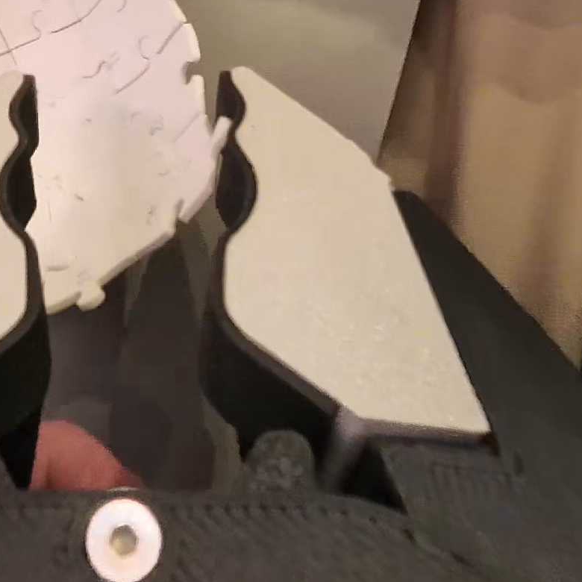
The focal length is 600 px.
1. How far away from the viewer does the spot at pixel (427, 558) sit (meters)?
I'd estimate 0.060 meters.
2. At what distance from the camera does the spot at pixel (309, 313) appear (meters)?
Looks like 0.079 meters.
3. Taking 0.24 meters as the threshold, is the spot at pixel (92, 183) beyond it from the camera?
No.
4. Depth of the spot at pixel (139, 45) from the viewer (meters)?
The camera is 0.129 meters from the spot at pixel (139, 45).
